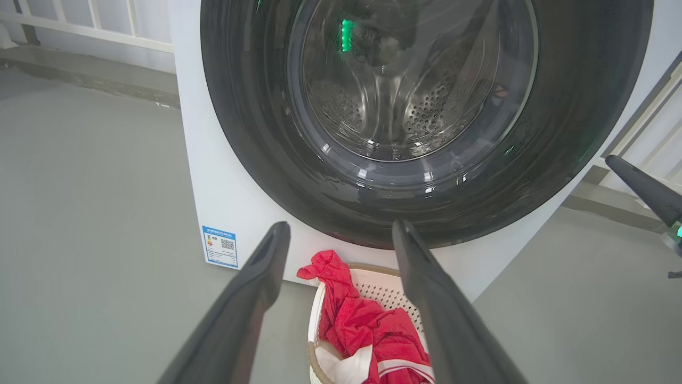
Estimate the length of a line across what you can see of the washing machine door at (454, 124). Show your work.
Real size ≈ 48.3 cm
Edges: (220, 124), (614, 124)
Size in pixels = 614 − 220 = 394 px
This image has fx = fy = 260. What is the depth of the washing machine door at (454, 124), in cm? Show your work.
Distance from the camera = focal length × real size ÷ size in pixels = 260 × 48.3 ÷ 394 = 31.9 cm
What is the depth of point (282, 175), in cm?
39.5
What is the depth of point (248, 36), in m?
0.30
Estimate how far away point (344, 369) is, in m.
0.41
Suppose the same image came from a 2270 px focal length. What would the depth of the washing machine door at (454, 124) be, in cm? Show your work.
Distance from the camera = focal length × real size ÷ size in pixels = 2270 × 48.3 ÷ 394 = 278.3 cm
